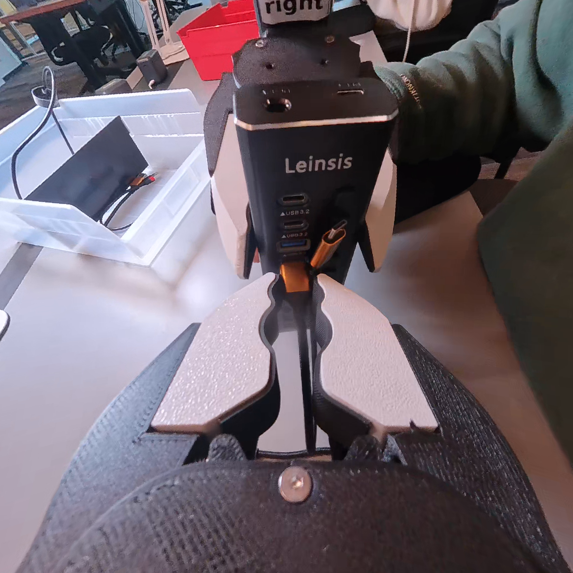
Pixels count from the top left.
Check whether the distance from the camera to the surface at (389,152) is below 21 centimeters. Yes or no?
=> Yes.
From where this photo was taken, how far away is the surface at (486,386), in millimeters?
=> The camera is 188 millimeters from the surface at (486,386).
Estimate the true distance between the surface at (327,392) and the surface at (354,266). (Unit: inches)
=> They're about 8.6 inches apart.
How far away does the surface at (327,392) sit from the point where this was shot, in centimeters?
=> Approximately 7.0 centimeters.
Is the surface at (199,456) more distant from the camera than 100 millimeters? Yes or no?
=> No.
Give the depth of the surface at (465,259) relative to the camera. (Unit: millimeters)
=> Around 250 millimeters.
